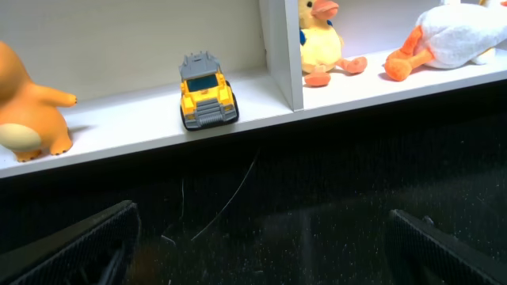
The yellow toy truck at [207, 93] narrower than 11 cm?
Yes.
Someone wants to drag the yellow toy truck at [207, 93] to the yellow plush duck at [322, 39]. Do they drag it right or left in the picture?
Right.
